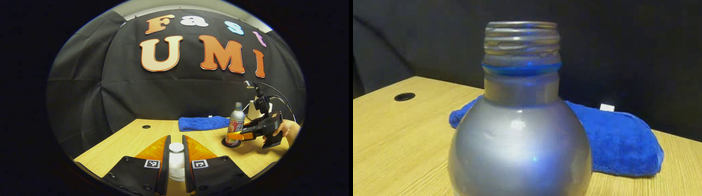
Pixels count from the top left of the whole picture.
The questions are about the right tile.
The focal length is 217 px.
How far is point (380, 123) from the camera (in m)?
0.32
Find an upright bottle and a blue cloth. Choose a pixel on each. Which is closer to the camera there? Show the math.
Upright bottle: pixel (519, 159), depth: about 6.9 cm
Blue cloth: pixel (622, 144), depth: about 23.5 cm
Depths: 6.9 < 23.5
Closer to the camera: upright bottle
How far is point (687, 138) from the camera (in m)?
0.29
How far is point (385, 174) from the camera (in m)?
0.21
